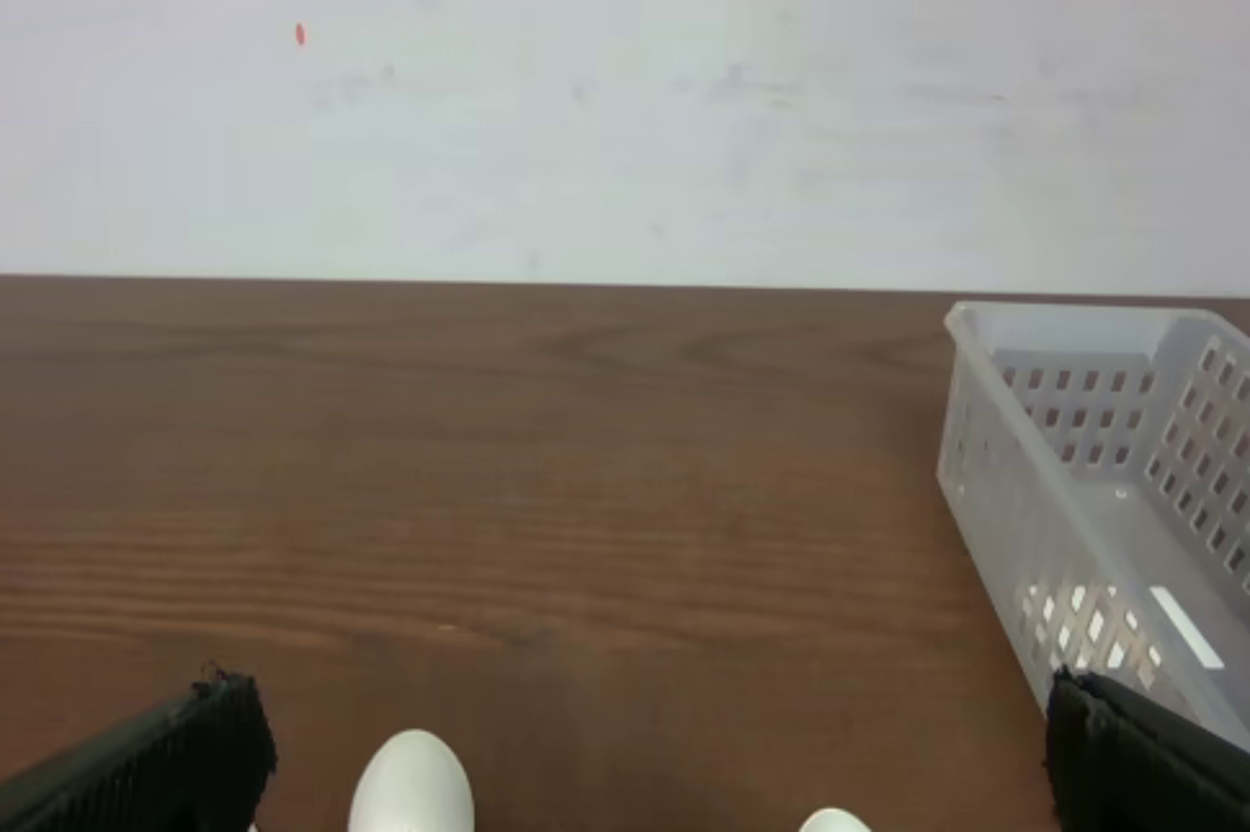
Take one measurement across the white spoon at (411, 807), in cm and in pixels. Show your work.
Real size ≈ 3.7 cm
Edge pixels: (351, 807), (472, 807)
Size in the image = 472 - 351 = 121 px
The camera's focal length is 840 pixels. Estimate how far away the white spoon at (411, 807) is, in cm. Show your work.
Distance = focal length · real size / size in the image = 840 · 3.7 / 121 = 25.7 cm
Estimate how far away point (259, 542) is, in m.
0.36
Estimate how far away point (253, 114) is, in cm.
53.8
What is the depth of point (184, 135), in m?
0.55
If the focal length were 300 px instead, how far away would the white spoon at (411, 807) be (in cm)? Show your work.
Distance = focal length · real size / size in the image = 300 · 3.7 / 121 = 9.2 cm
